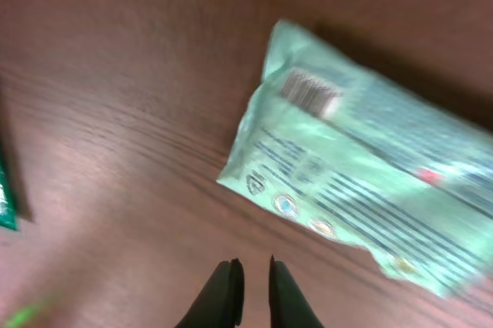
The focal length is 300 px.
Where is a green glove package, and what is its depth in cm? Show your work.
Position in the image: (355, 160)
Opposite edges: (345, 243), (423, 101)
Size in pixels = √((423 - 345)² + (243 - 101)²) = 162 px
Actual size ≈ 6.5 cm
Distance from the camera = focal length × actual size / size in pixels = 300 × 6.5 / 162 = 12.0 cm
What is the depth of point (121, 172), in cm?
20.6
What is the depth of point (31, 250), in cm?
27.4
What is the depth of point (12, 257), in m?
0.289
